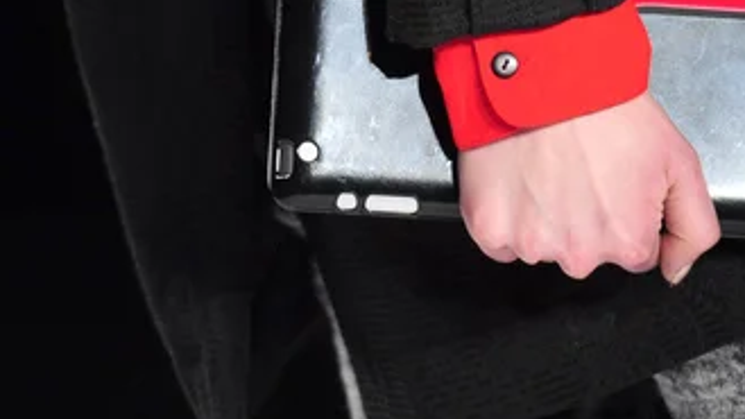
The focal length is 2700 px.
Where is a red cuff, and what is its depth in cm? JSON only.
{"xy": [542, 75], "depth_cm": 107.1}
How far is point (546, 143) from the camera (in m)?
1.079
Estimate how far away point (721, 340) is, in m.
1.196
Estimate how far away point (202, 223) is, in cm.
130.1
